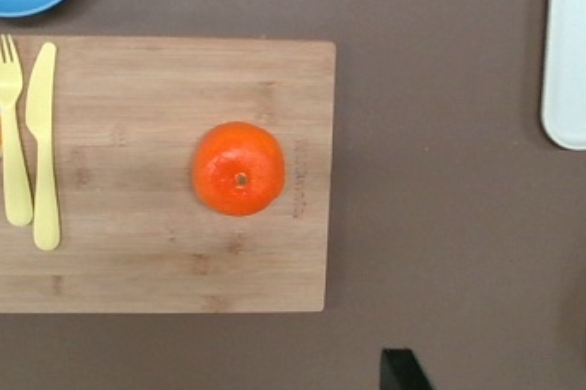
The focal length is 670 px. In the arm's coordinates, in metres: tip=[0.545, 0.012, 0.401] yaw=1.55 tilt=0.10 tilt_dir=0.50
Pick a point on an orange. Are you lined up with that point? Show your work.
Orange: pixel (240, 173)
Going straight down, the gripper lands at: (192, 107)
Gap right in the picture ≈ 0.036 m
Gap up in the picture ≈ -0.043 m
Picture right, in the arm's axes = (cos(yaw), sin(yaw)) = (cos(1.55), sin(1.55)) = (0.021, 1.000)
Picture up, in the arm's axes = (-sin(yaw), cos(yaw)) = (-1.000, 0.021)
Move = gap right × picture right + gap up × picture up = 0.036 × (0.021, 1.000) + (-0.043) × (-1.000, 0.021) = (0.044, 0.035) m
Goal = tip + move = (0.545, 0.012) + (0.044, 0.035) = (0.589, 0.047) m
Length of the move = √(0.044² + 0.035²) = 0.056 m
Lined up (within 0.02 m)? 0.056 ≥ 0.02, so no
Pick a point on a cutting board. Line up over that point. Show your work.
Cutting board: pixel (144, 247)
Going straight down, the gripper lands at: (192, 107)
Gap right in the picture ≈ -0.044 m
Gap up in the picture ≈ -0.120 m
Picture right, in the arm's axes = (cos(yaw), sin(yaw)) = (cos(1.55), sin(1.55)) = (0.021, 1.000)
Picture up, in the arm's axes = (-sin(yaw), cos(yaw)) = (-1.000, 0.021)
Move = gap right × picture right + gap up × picture up = -0.044 × (0.021, 1.000) + (-0.120) × (-1.000, 0.021) = (0.119, -0.047) m
Goal = tip + move = (0.545, 0.012) + (0.119, -0.047) = (0.664, -0.035) m
Length of the move = √(0.119² + (-0.047)²) = 0.128 m
Already lined up (within 0.02 m)? 0.128 ≥ 0.02, so no
